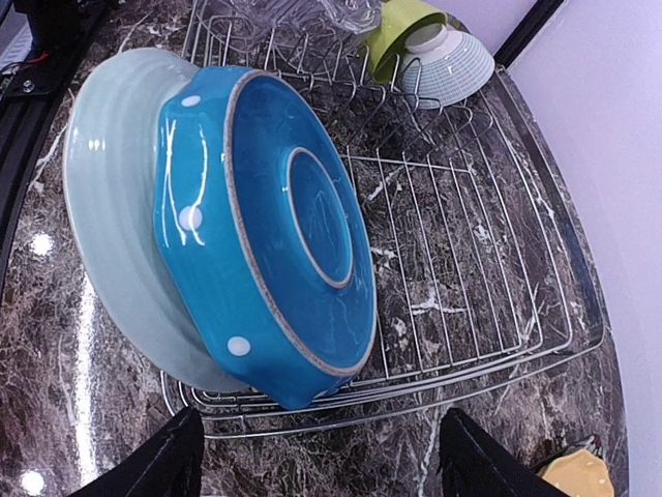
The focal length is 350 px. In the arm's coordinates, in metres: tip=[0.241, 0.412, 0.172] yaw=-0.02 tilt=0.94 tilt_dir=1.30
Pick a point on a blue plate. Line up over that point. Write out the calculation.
Blue plate: pixel (261, 228)
Spot straight below the gripper: (253, 416)
Gap right in the image ~ -0.019 m, after correcting for the viewing angle (in raw pixels, the point is right of the landing spot)
Gap up in the image ~ 0.072 m
Image right, in the arm's axes = (cos(yaw), sin(yaw)) = (cos(-0.02), sin(-0.02)) = (1.000, -0.020)
Image up, in the arm's axes = (-sin(yaw), cos(yaw)) = (0.020, 1.000)
Move = gap right * image right + gap up * image up = -0.019 * (1.000, -0.020) + 0.072 * (0.020, 1.000) = (-0.018, 0.072) m
New position = tip + move = (0.241, 0.412) + (-0.018, 0.072) = (0.223, 0.484) m
Length of the move = sqrt((-0.018)**2 + 0.072**2) = 0.074 m
Lined up to begin with (within 0.02 m)? 0.074 >= 0.02, so no
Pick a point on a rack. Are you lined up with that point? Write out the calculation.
Rack: pixel (488, 294)
Spot straight below the gripper: (253, 416)
Gap right in the image ~ 0.228 m
Gap up in the image ~ 0.110 m
Image right, in the arm's axes = (cos(yaw), sin(yaw)) = (cos(-0.02), sin(-0.02)) = (1.000, -0.020)
Image up, in the arm's axes = (-sin(yaw), cos(yaw)) = (0.020, 1.000)
Move = gap right * image right + gap up * image up = 0.228 * (1.000, -0.020) + 0.110 * (0.020, 1.000) = (0.230, 0.105) m
New position = tip + move = (0.241, 0.412) + (0.230, 0.105) = (0.471, 0.517) m
Length of the move = sqrt(0.230**2 + 0.105**2) = 0.253 m
Lined up (within 0.02 m)? 0.253 >= 0.02, so no
